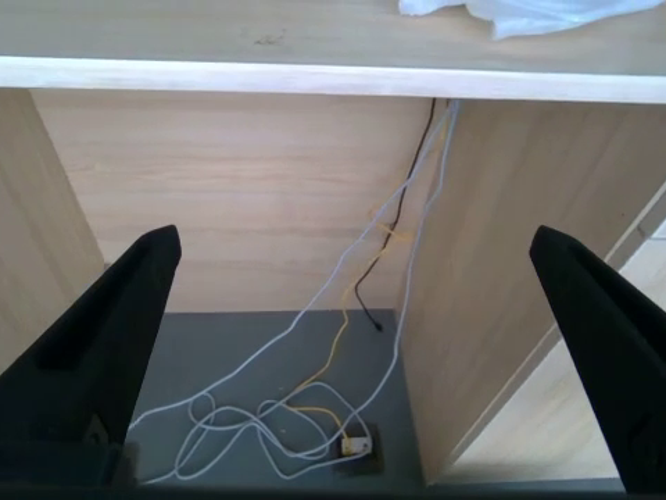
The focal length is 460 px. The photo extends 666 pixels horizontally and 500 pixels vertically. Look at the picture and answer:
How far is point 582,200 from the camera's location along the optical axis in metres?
0.511

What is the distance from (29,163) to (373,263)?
2.496 ft

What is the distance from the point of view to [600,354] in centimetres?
9.8

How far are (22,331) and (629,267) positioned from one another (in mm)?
885

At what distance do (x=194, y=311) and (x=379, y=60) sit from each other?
1137mm

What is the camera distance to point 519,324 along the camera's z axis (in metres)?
0.640

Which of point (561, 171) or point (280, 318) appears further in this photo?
point (280, 318)

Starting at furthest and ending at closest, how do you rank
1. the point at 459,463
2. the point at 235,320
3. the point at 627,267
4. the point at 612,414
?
the point at 235,320, the point at 459,463, the point at 627,267, the point at 612,414

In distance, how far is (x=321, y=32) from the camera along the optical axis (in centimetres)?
30.7

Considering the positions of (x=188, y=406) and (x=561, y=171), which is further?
(x=188, y=406)

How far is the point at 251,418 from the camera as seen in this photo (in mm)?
1114

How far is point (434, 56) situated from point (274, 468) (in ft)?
3.312

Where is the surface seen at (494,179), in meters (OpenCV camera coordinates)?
(0.249, -0.106, 0.715)

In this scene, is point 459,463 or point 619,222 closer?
point 619,222

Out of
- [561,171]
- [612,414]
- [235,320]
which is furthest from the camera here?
[235,320]

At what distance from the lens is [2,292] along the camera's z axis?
72.6 cm

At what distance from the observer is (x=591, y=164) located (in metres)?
0.497

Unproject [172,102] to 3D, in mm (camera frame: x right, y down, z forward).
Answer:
(-288, -267, 841)

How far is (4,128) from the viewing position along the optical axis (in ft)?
2.422

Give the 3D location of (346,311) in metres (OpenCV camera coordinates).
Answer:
(0.041, 0.176, 1.314)

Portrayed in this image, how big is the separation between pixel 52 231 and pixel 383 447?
0.857 m

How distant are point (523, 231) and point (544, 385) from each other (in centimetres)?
21.0

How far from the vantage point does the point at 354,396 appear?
1.166 meters
